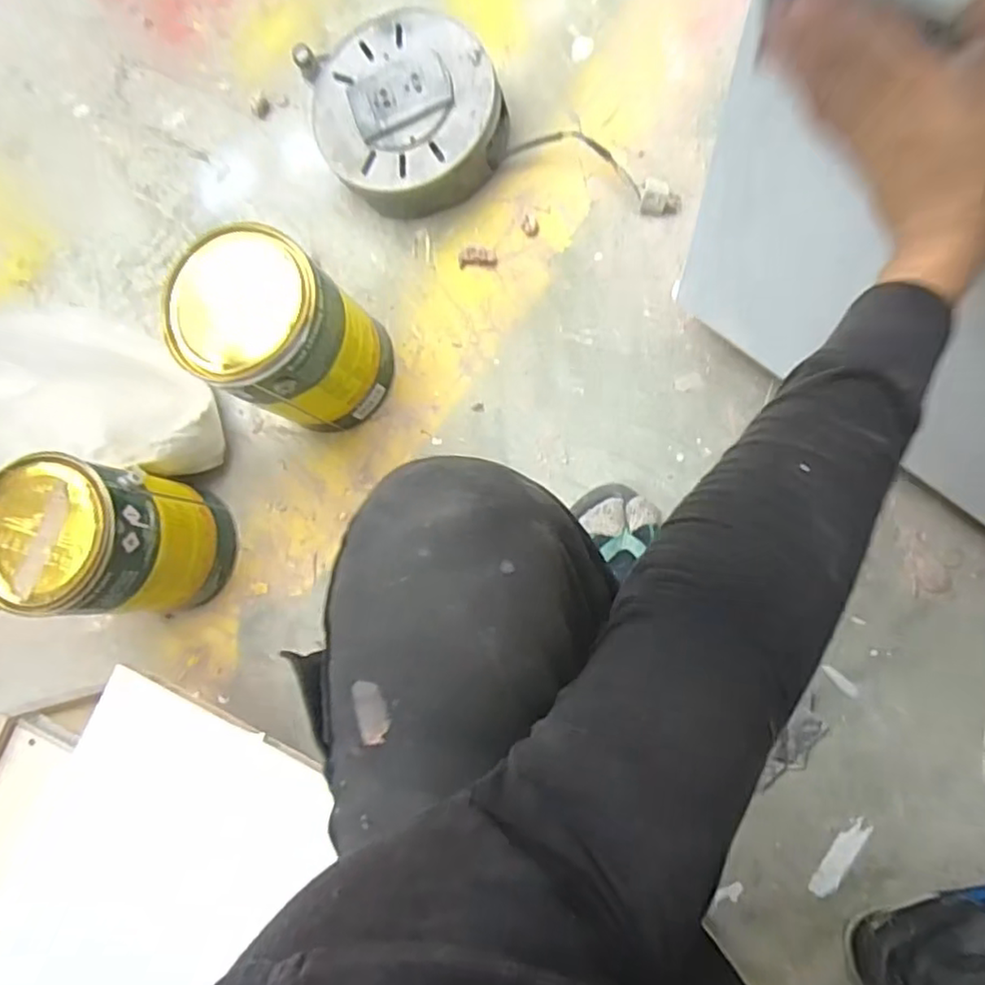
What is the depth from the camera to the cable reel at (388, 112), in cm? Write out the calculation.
Edges: (375, 16), (446, 209)
Actual size across the view ≈ 25.5 cm
Apparent size = √((446 - 375)² + (209 - 16)²) = 206 px
Focal length ≈ 650 px
Distance from the camera = focal length · actual size / apparent size = 650 · 25.5 / 206 = 80.5 cm
